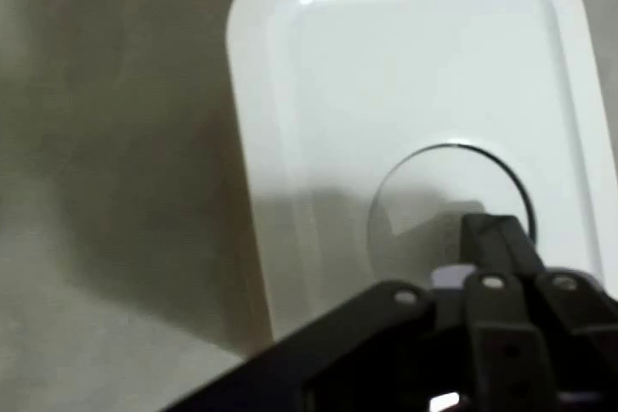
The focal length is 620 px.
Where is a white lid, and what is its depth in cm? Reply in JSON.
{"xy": [411, 46], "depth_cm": 17.4}
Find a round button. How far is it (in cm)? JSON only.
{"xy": [449, 182], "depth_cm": 17.4}
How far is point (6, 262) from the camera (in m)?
0.279
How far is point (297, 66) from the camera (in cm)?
16.5
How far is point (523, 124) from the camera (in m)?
0.180
